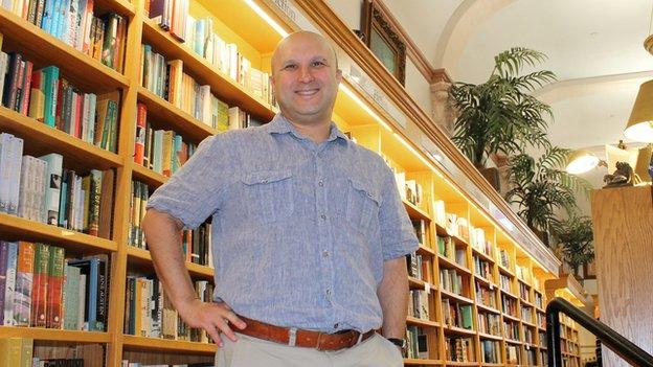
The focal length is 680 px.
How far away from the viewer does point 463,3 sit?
7.81m

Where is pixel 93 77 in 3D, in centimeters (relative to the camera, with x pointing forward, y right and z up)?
(242, -82, 37)

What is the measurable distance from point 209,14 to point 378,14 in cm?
283

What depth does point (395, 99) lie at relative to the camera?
15.3ft

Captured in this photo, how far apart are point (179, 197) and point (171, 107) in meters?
1.22

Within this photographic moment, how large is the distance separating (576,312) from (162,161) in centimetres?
167

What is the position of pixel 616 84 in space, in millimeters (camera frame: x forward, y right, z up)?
(11508, 4886, 1673)

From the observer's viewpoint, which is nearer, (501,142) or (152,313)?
(152,313)

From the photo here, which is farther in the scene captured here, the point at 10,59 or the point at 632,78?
the point at 632,78

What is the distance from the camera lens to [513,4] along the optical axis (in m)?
8.91

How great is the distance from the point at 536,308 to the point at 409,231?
28.7 feet

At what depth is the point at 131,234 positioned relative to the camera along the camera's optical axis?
247 centimetres

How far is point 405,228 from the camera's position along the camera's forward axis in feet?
6.17

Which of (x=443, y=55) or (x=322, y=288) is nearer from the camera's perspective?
(x=322, y=288)

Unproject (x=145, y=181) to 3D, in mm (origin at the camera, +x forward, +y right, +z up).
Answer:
(2658, -702, 8)

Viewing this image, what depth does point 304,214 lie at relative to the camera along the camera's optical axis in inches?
63.4

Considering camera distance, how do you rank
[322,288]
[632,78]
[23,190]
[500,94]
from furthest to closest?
[632,78] > [500,94] > [23,190] > [322,288]

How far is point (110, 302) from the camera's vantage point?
7.61 feet

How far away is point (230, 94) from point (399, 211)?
1.57 meters

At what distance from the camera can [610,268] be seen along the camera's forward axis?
10.5ft

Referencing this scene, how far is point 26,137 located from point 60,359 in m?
0.72

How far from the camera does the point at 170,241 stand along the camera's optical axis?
5.10ft

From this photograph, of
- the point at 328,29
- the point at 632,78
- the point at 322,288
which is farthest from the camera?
the point at 632,78
